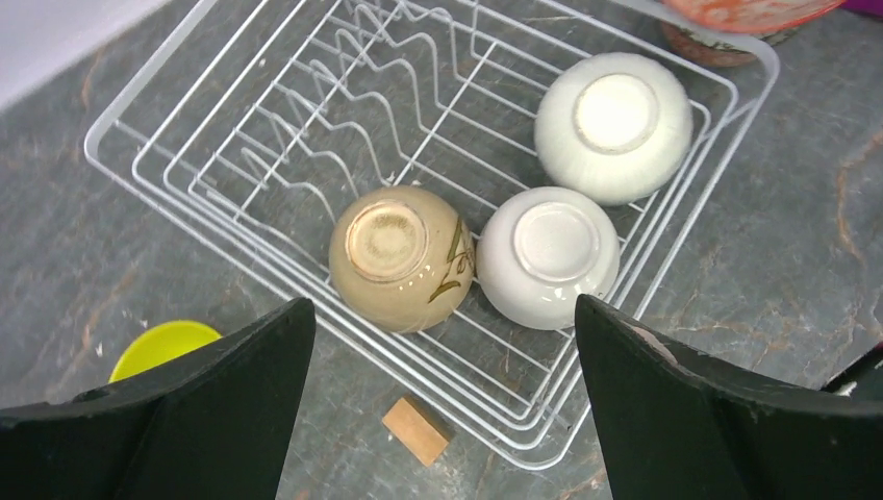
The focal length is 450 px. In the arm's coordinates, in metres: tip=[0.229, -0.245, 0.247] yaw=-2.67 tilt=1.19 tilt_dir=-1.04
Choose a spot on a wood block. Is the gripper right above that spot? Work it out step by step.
Wood block: pixel (414, 426)
Spot straight below the gripper: (485, 358)
Gap right in the picture ~ -0.053 m
Gap up in the picture ~ -0.051 m
Picture right, in the arm's axes = (cos(yaw), sin(yaw)) = (cos(-2.67), sin(-2.67)) = (-0.891, -0.454)
Picture up, in the arm's axes = (-sin(yaw), cos(yaw)) = (0.454, -0.891)
Move = gap right * picture right + gap up * picture up = -0.053 * (-0.891, -0.454) + (-0.051) * (0.454, -0.891) = (0.024, 0.070) m
Target = tip + move = (0.229, -0.245) + (0.024, 0.070) = (0.253, -0.175) m
Distance to move = sqrt(0.024**2 + 0.070**2) = 0.074 m
Lined up (within 0.02 m)? 0.074 >= 0.02, so no
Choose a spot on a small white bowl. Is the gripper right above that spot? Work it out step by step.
Small white bowl: pixel (547, 254)
Spot straight below the gripper: (485, 358)
Gap right in the picture ~ 0.049 m
Gap up in the picture ~ 0.063 m
Picture right, in the arm's axes = (cos(yaw), sin(yaw)) = (cos(-2.67), sin(-2.67)) = (-0.891, -0.454)
Picture up, in the arm's axes = (-sin(yaw), cos(yaw)) = (0.454, -0.891)
Move = gap right * picture right + gap up * picture up = 0.049 * (-0.891, -0.454) + 0.063 * (0.454, -0.891) = (-0.015, -0.078) m
Target = tip + move = (0.229, -0.245) + (-0.015, -0.078) = (0.214, -0.323) m
Distance to move = sqrt((-0.015)**2 + (-0.078)**2) = 0.079 m
Lined up (within 0.02 m)? 0.079 >= 0.02, so no
